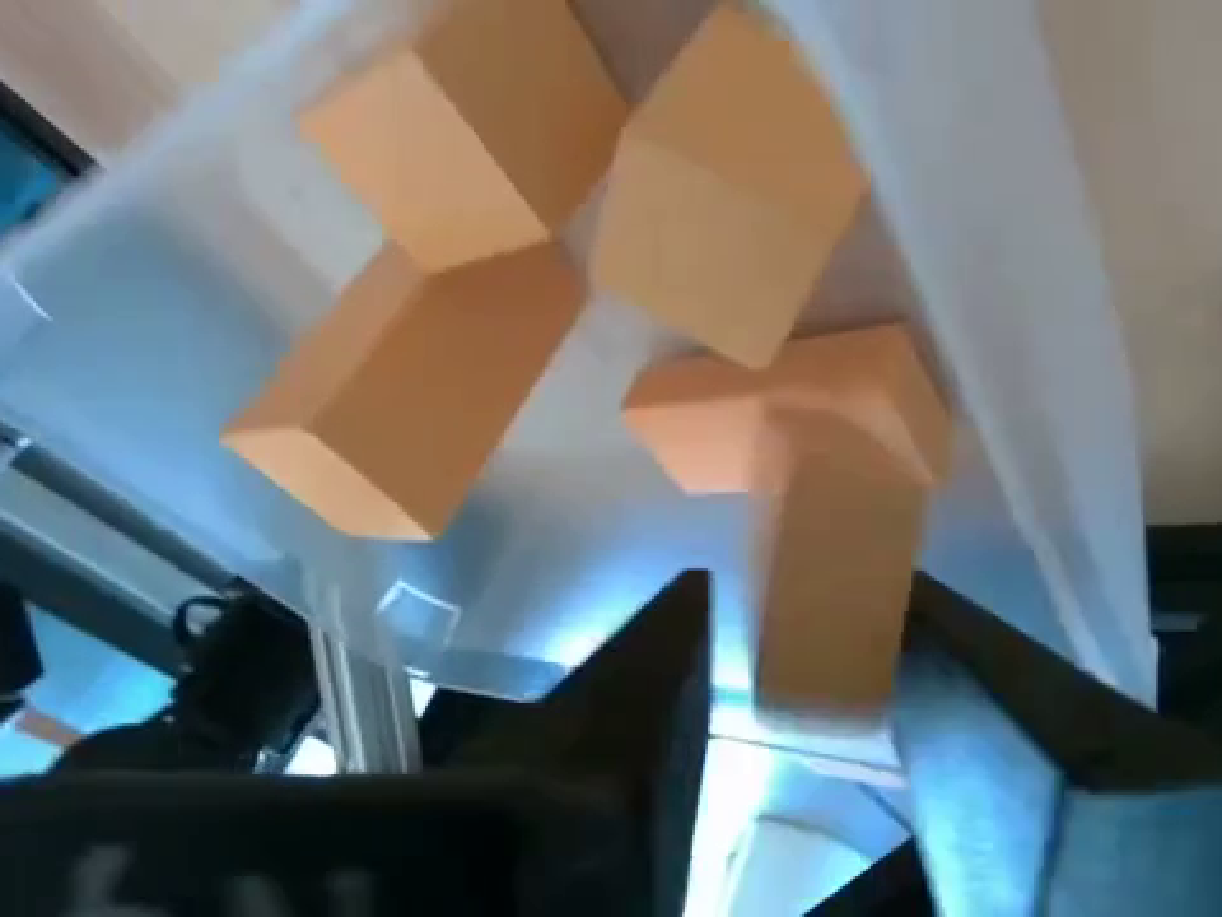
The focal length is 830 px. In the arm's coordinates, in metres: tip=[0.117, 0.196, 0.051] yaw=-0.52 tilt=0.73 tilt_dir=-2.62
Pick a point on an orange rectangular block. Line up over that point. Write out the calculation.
Orange rectangular block: pixel (823, 546)
Spot straight below the gripper: (895, 375)
Error right in the image ≈ 0.001 m
Error up in the image ≈ 0.018 m (measured parallel to the ground, though from here the point appears below the landing spot)
Image right, in the arm's axes = (cos(yaw), sin(yaw)) = (cos(-0.52), sin(-0.52)) = (0.868, -0.497)
Image up, in the arm's axes = (-sin(yaw), cos(yaw)) = (0.497, 0.868)
Move = error right × image right + error up × image up = 0.001 × (0.868, -0.497) + 0.018 × (0.497, 0.868) = (0.010, 0.015) m
New position = tip + move = (0.117, 0.196) + (0.010, 0.015) = (0.127, 0.211) m
Length of the move = √(0.010² + 0.015²) = 0.018 m
Lined up already (within 0.02 m)? 0.018 < 0.02, so yes
